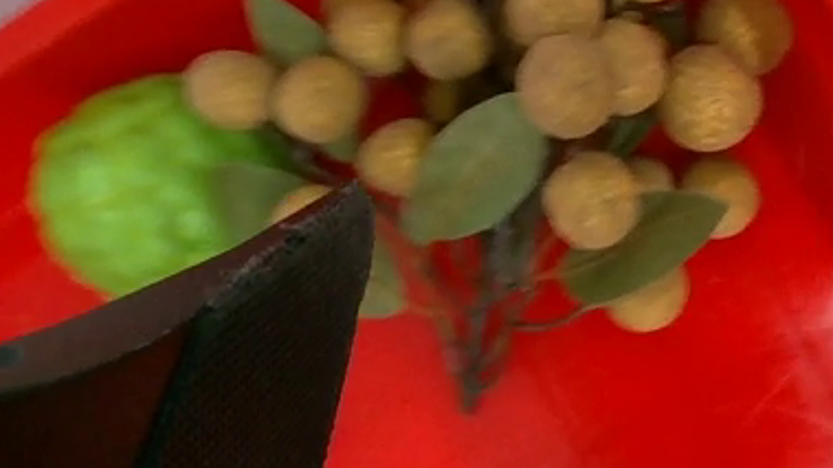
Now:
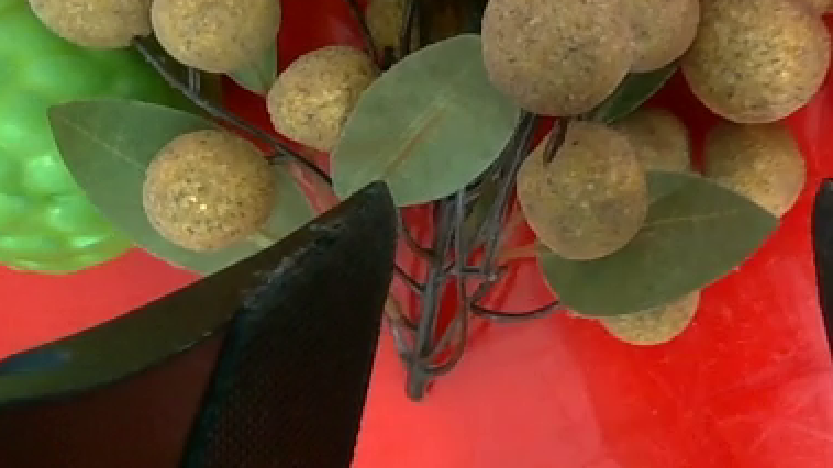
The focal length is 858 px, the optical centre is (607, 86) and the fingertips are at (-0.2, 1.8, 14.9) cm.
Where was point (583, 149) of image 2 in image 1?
[591, 165]
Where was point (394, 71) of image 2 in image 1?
[452, 126]
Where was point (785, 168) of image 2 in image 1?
[742, 187]
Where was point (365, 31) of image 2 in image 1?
[425, 112]
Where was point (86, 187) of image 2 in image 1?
[223, 233]
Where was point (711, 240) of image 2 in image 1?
[685, 231]
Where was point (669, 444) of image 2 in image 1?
[673, 431]
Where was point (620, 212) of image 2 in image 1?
[618, 205]
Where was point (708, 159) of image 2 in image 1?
[685, 186]
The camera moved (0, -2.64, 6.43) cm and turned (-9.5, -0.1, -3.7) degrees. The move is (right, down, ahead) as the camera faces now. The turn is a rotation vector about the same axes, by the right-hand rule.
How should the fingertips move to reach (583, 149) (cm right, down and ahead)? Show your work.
Match in image 1: (591, 165)
Lens distortion: small
With the camera's turn undone = (591, 165) rotated by (9.5, 0.1, 3.7) degrees = (592, 21)
Shift in y = 21 - 149 = -128 px
Pixels from centre = 21 - 86 = -65 px
Depth = (focal length × move down - pixels from centre × move ahead) / shift = (858 × (-2.64) - (-65) × 6.43) / (-128) = (-2265.12 - (-417.95)) / (-128) = -1847.17 / (-128) = 14.4 cm
Right of the camera = (x - centre x) × depth / focal length = (583 - 607) × 14.4 / 858 = -0.4 cm
Down from the camera = (y - centre y) × depth / focal length = (149 - 86) × 14.4 / 858 = 1.1 cm
Offset = (right, down, depth) - fingertips = (-0.4, 1.1, 14.4) - (-0.2, 1.8, 14.9) = (-0.2, -0.7, -0.5) cm
If I closed now, would that point be between the fingertips? yes
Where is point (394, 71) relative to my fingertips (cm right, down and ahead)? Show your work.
Match in image 1: (452, 126)
Lens distortion: small
With the camera's turn undone = (452, 126) rotated by (9.5, 0.1, 3.7) degrees = (455, -27)
Shift in y = -27 - 71 = -98 px
Pixels from centre = -27 - 86 = -113 px
Depth = (focal length × move down - pixels from centre × move ahead) / shift = (858 × (-2.64) - (-113) × 6.43) / (-98) = (-2265.12 - (-726.59)) / (-98) = -1538.53 / (-98) = 15.7 cm
Right of the camera = (x - centre x) × depth / focal length = (394 - 607) × 15.7 / 858 = -3.9 cm
Down from the camera = (y - centre y) × depth / focal length = (71 - 86) × 15.7 / 858 = -0.3 cm
Offset = (right, down, depth) - fingertips = (-3.9, -0.3, 15.7) - (-0.2, 1.8, 14.9) = (-3.7, -2.1, 0.8) cm
If I closed now, would that point be between the fingertips? no
